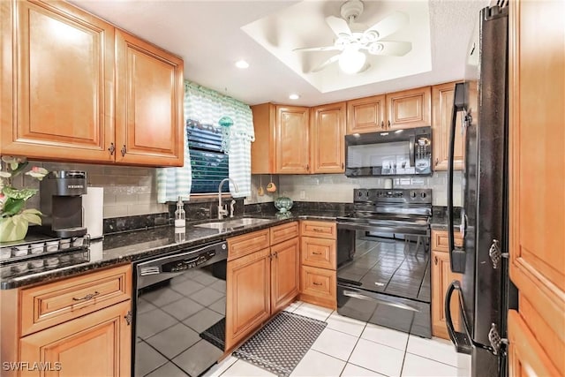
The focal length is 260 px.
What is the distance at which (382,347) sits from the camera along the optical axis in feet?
6.75

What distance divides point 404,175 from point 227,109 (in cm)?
194

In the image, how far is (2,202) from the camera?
117cm

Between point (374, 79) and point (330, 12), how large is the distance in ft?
2.73

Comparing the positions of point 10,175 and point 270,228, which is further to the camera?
point 270,228

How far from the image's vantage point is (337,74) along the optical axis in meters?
2.69

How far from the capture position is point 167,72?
1.85 metres

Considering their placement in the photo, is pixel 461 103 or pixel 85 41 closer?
pixel 461 103

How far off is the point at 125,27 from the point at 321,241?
2.30 metres

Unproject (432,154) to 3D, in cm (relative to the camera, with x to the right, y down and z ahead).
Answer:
(144, -33, 253)

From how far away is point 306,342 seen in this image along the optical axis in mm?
2111

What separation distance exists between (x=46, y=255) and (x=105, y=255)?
0.24 meters

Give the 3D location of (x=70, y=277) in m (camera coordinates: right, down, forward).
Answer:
(-0.87, 0.37, 1.08)

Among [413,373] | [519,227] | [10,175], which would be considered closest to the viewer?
[519,227]

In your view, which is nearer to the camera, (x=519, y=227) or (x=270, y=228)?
(x=519, y=227)

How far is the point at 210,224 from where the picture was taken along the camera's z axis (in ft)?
7.66

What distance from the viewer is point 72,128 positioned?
1.39 metres

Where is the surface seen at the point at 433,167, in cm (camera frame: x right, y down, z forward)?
(145, -20, 253)

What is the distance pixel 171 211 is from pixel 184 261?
2.98 ft

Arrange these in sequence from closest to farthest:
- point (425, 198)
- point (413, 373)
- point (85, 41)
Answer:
point (85, 41), point (413, 373), point (425, 198)

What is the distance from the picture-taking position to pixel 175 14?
1.45 meters

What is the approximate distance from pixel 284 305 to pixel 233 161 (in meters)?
1.59

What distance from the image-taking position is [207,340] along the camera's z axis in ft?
5.66
